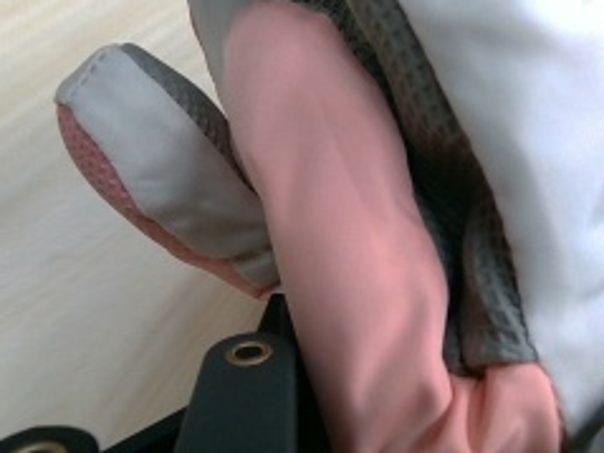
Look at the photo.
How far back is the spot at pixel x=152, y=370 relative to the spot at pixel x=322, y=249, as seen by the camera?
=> 10.2 cm
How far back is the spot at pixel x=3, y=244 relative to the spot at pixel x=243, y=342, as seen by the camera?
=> 10.0 cm
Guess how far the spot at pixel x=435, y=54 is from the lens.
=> 6.1 cm
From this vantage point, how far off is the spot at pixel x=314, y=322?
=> 7.0 cm
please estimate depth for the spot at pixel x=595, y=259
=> 6.4 cm
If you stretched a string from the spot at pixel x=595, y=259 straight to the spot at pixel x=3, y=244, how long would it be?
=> 16.7 cm
